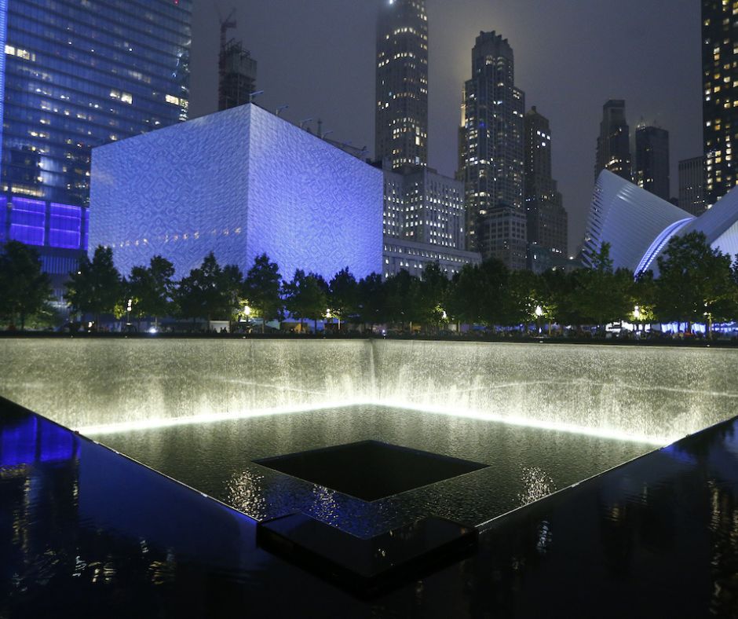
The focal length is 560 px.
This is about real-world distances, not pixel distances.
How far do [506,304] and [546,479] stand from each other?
40573 mm

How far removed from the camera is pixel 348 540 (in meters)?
4.07

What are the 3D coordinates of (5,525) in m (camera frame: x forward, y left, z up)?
(4.31, 2.81, -1.66)

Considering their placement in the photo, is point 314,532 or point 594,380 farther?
point 594,380

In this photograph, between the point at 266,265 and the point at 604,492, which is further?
the point at 266,265

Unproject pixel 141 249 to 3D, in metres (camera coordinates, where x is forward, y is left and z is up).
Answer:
(73.12, 29.76, 7.86)

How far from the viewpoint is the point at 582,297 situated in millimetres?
48531

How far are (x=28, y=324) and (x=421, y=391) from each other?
44875 millimetres

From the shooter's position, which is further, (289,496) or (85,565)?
(289,496)

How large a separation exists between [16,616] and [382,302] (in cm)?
6407

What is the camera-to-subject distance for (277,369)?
2670 cm

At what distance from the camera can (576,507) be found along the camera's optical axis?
15.4ft

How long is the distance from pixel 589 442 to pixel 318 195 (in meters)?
60.8

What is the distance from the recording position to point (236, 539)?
13.8 feet

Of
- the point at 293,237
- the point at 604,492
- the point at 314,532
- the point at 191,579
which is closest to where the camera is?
the point at 191,579

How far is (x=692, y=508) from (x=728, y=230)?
6866cm

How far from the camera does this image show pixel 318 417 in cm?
2373

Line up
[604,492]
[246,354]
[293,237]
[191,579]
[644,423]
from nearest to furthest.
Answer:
1. [191,579]
2. [604,492]
3. [644,423]
4. [246,354]
5. [293,237]

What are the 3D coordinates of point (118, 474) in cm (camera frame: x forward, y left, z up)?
(586, 263, -173)

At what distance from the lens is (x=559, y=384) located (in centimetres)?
2300

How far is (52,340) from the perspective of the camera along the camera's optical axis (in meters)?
20.4

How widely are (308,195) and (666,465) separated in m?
69.4

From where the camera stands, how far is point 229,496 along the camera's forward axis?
12234 millimetres
